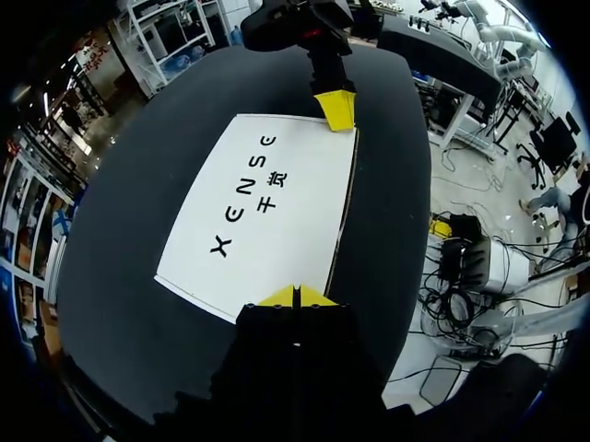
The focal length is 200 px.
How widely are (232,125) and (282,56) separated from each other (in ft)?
1.084

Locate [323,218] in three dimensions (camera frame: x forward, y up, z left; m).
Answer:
(0.131, -0.002, -0.018)

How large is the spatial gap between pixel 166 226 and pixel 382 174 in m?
0.255

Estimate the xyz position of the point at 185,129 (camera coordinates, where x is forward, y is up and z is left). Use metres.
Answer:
(0.269, 0.148, 0.189)

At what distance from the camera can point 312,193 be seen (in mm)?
139

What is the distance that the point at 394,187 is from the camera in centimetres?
18.6

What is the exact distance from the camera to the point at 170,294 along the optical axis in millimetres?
163

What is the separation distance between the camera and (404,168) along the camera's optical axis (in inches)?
7.66

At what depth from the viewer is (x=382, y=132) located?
0.719 feet

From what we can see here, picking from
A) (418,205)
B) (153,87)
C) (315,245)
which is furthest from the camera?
(153,87)

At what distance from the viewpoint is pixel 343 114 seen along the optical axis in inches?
5.98

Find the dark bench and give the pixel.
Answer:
[120, 203]

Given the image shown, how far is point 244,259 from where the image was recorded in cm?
12.5

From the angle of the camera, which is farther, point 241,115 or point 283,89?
point 283,89

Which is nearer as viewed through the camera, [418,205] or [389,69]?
[418,205]

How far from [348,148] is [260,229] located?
4.10 inches

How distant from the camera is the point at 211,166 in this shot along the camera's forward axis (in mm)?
169

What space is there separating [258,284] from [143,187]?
25.6cm
